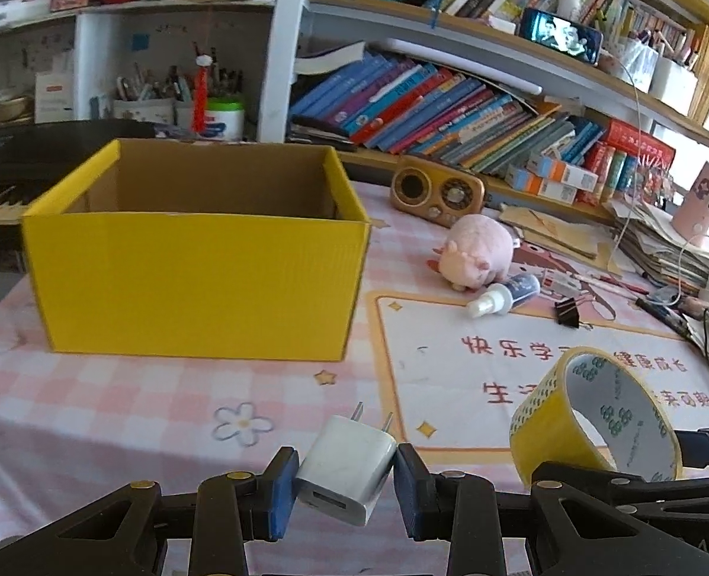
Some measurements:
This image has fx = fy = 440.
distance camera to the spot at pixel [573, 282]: 54.7 cm
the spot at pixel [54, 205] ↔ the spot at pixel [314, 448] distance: 27.9 cm
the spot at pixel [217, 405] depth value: 28.3 cm
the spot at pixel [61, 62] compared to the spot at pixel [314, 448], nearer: the spot at pixel [314, 448]
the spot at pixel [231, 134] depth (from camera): 77.8 cm
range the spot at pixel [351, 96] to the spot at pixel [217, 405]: 66.3 cm
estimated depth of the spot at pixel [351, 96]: 77.4 cm
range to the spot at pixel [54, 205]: 27.3 cm
